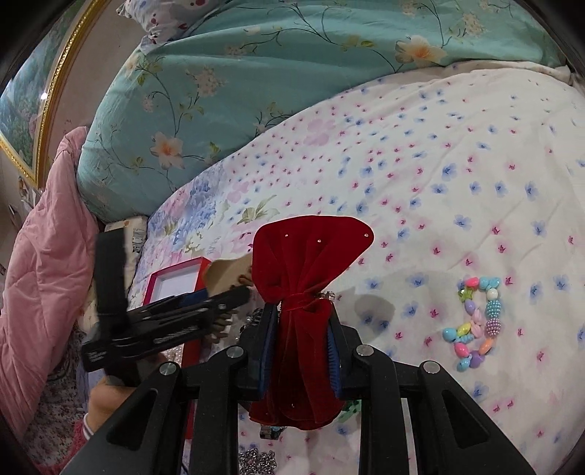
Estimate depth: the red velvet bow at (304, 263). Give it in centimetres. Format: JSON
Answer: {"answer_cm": 13.6}
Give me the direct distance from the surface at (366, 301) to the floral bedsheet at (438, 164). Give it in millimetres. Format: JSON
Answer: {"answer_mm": 167}
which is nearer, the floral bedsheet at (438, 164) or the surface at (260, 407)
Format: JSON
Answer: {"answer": "surface at (260, 407)"}
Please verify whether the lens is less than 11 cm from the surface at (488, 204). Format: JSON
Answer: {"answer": false}
